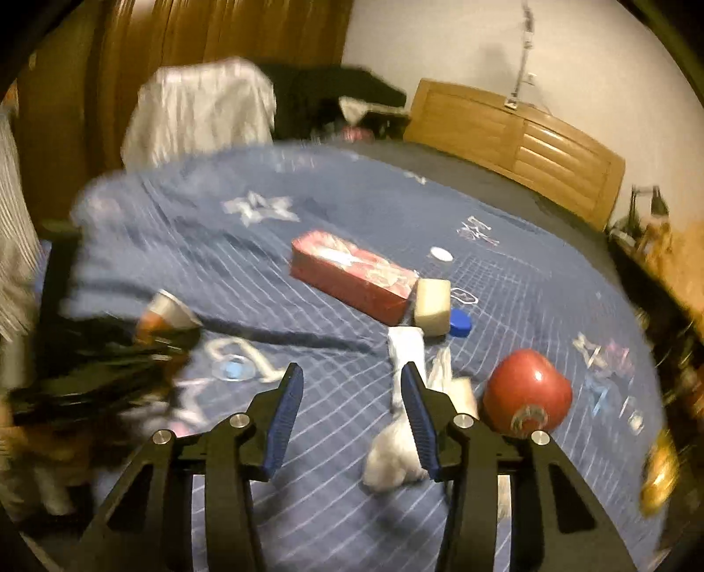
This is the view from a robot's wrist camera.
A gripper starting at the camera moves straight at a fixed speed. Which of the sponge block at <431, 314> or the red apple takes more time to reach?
The sponge block
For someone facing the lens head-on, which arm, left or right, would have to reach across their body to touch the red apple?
Right
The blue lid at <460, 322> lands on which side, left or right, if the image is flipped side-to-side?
Left
